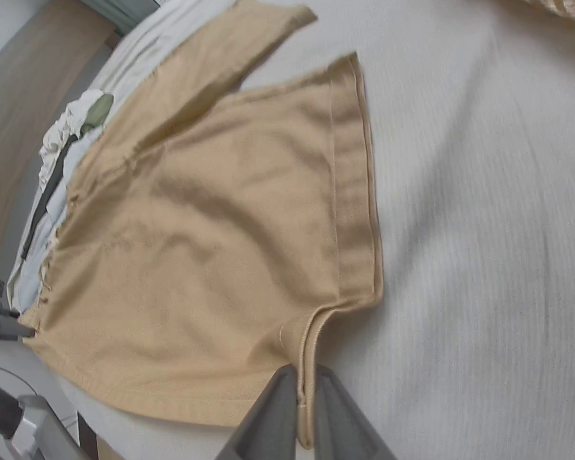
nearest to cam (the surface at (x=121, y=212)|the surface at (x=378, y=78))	The surface at (x=378, y=78)
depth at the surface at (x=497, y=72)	10.3 cm
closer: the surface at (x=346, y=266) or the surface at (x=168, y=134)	The surface at (x=346, y=266)
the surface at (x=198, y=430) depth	12.1 cm
